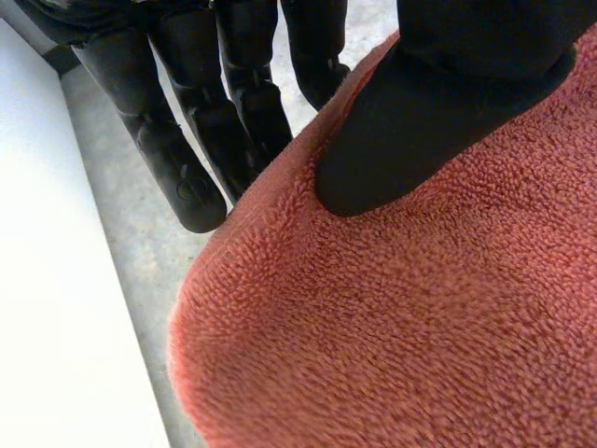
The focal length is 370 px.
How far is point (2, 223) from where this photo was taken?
0.515 meters

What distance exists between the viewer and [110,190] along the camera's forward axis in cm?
79.9

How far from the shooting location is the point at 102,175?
82.2 cm

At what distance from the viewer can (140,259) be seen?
2.324 feet

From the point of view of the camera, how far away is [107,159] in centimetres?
84.3

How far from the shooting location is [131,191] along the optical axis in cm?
78.7

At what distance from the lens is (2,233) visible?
503mm

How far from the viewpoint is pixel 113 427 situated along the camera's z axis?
48.9 cm

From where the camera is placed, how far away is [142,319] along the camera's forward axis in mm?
653
